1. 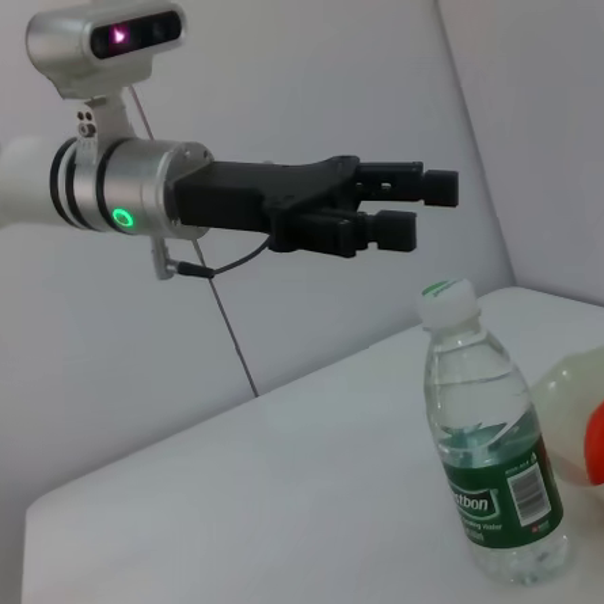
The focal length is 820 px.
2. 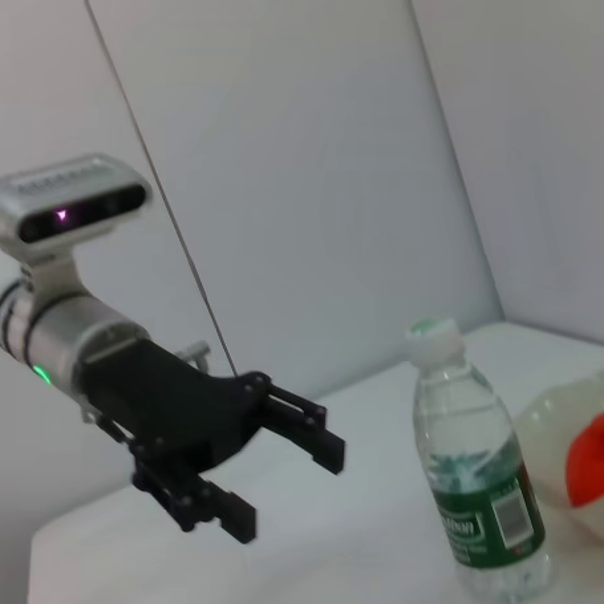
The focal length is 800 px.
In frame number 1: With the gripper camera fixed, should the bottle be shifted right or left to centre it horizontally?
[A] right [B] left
B
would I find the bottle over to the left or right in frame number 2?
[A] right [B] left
A
